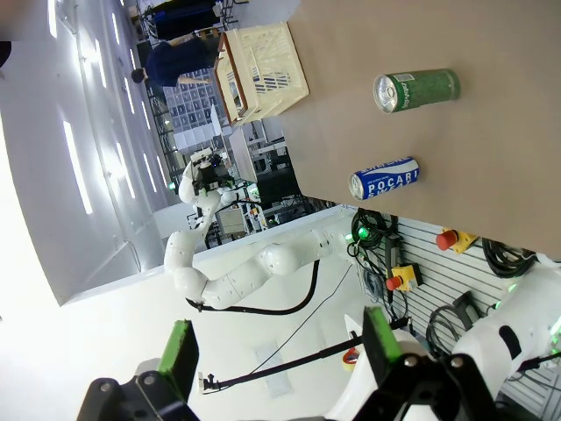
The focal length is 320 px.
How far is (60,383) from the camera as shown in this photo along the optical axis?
4.951 feet

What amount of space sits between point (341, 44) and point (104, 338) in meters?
1.76

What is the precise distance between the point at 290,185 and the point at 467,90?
2.48 m

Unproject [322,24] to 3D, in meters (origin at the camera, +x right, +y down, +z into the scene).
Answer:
(0.118, -0.499, 0.706)

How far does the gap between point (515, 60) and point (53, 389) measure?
251.5cm

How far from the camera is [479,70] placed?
361 millimetres

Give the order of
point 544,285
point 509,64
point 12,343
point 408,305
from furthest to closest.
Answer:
point 12,343, point 408,305, point 544,285, point 509,64

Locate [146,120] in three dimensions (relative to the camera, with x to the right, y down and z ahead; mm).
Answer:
(-2420, -1874, 5477)

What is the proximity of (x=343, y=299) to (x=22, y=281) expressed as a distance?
6.566ft

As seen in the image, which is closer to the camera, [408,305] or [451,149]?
[451,149]

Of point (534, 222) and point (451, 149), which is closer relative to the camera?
point (534, 222)

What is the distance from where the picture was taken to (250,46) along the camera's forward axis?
0.82 m

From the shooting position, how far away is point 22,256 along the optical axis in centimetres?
158.1

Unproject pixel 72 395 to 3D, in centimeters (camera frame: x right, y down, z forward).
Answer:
(-128.6, 110.4, 151.0)

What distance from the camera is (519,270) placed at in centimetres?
48.3

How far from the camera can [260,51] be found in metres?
0.83

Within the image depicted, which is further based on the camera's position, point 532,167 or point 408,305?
point 408,305

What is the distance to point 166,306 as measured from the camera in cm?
154.8

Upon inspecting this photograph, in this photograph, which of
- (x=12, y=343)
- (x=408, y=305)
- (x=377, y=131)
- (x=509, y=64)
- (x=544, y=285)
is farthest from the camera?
(x=12, y=343)

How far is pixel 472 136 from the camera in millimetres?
428

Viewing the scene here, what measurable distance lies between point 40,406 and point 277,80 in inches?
95.22

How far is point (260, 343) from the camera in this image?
1.58 metres

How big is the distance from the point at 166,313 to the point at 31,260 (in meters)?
0.99
